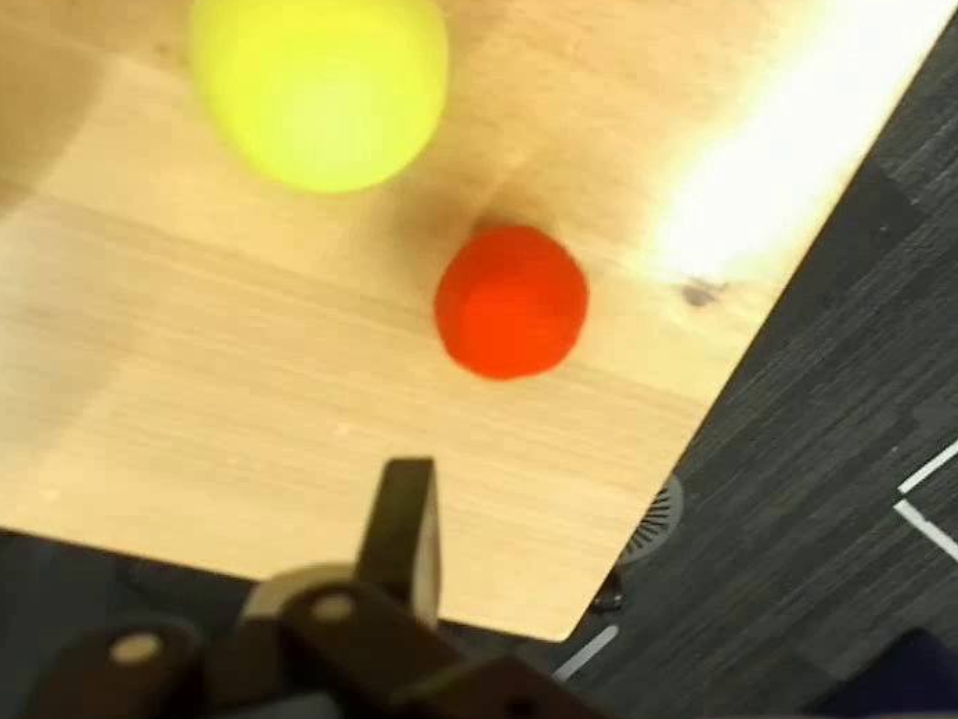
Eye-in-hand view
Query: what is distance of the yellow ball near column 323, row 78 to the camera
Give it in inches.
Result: ~8.6 inches
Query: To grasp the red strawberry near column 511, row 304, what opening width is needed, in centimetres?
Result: ~4.3 centimetres
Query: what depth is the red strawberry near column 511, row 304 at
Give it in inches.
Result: ~11.0 inches
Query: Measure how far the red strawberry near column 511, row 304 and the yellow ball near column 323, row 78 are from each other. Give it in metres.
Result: ~0.081 metres
